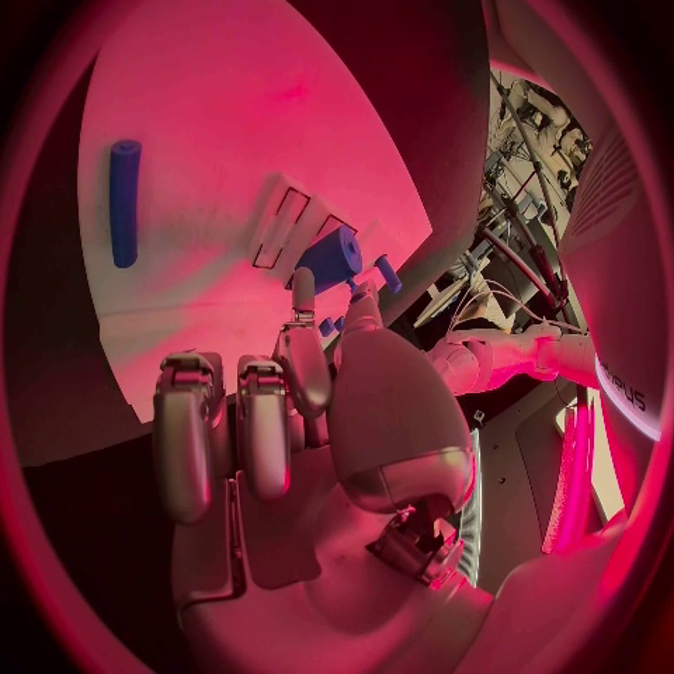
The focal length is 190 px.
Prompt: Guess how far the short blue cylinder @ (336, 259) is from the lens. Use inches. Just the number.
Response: 4.9

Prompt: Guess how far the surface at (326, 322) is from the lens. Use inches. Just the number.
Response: 11.6

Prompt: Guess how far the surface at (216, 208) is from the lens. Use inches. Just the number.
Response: 3.5

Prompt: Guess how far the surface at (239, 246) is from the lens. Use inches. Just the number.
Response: 4.7

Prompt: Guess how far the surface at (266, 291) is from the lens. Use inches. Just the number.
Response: 6.9

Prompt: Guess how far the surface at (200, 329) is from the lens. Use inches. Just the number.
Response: 6.1

